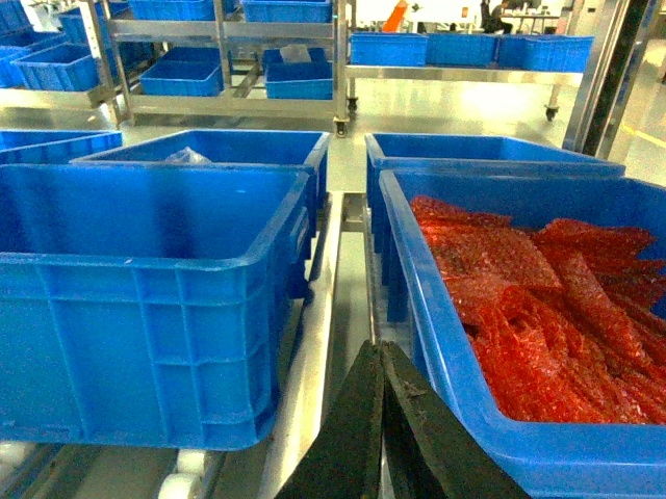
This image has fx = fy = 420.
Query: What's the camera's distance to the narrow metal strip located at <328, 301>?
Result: 53.7 centimetres
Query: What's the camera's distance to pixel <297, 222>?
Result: 41.0 centimetres
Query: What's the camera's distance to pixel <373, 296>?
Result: 59.3 centimetres
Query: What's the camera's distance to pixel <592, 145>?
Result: 80.5 centimetres
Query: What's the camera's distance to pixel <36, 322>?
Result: 28.0 centimetres
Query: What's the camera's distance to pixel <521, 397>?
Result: 25.5 centimetres
